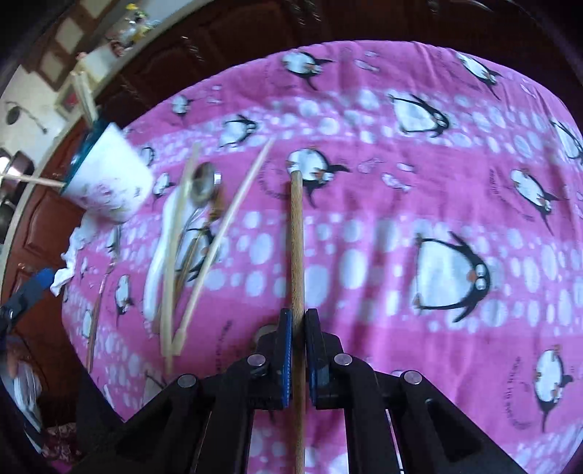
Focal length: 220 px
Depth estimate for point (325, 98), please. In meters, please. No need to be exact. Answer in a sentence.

Along the camera's viewing axis, point (325, 98) is 0.18 m out.

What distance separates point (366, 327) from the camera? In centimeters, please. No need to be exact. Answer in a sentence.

Along the camera's viewing axis, point (366, 327) is 11 cm out.

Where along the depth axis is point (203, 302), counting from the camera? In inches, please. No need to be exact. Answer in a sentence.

The z-distance from the camera to point (203, 302) is 6 in.

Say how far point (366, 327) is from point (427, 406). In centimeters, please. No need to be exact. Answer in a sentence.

A straight line from point (366, 327) to point (427, 406) would be 6 cm long.

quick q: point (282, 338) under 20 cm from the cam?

Yes.

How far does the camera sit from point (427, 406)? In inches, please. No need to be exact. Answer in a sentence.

The depth of point (427, 406) is 2 in.

